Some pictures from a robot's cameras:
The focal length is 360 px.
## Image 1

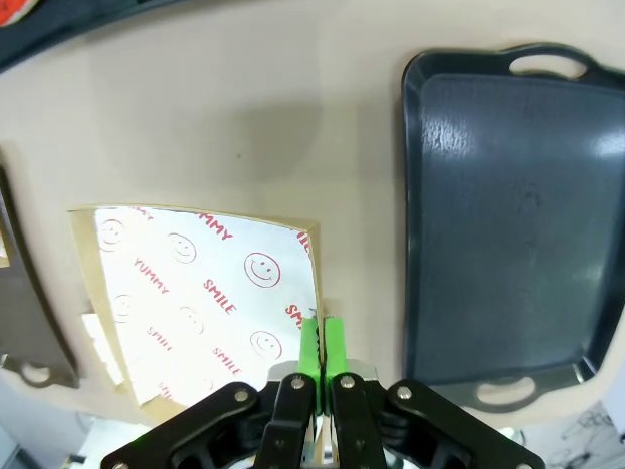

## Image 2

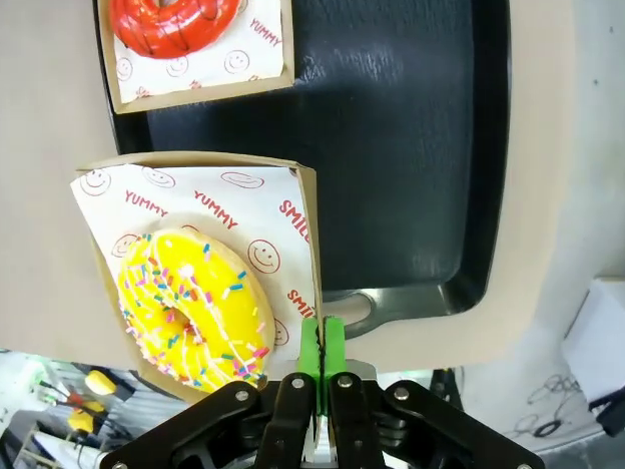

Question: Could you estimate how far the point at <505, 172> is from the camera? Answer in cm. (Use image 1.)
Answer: It's 30.0cm away.

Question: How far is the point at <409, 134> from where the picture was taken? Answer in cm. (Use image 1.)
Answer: I'd say 29.0cm.

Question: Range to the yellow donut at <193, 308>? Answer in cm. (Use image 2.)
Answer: I'd say 14.4cm.

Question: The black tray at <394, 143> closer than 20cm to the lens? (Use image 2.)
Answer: no

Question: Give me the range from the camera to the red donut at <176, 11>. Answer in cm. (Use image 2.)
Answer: Around 18.3cm.

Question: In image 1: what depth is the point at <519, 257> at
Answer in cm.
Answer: Its depth is about 33.0cm.

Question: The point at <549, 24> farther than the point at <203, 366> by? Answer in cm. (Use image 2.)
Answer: My estimate is 4.5cm.

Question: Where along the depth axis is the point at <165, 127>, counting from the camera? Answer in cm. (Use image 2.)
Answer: Its depth is about 25.7cm.

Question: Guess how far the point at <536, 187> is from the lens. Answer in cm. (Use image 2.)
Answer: Looks like 27.3cm.

